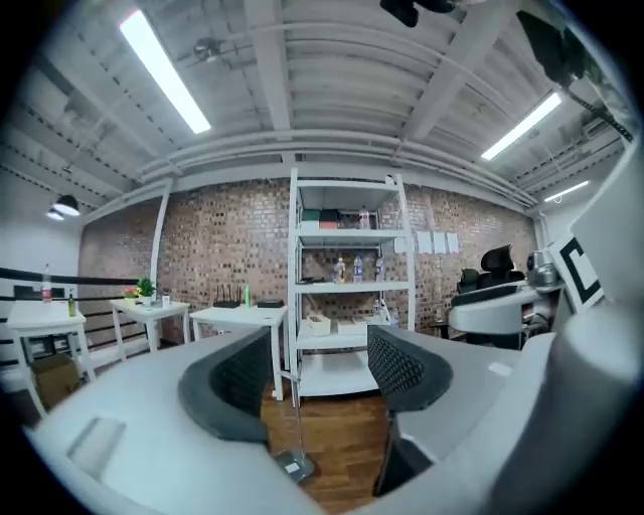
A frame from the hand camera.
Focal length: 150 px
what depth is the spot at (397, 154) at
159 centimetres
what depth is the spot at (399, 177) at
122 centimetres
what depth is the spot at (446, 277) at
179 centimetres
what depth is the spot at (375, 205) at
160 centimetres
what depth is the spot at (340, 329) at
112 centimetres
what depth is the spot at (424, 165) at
171 centimetres
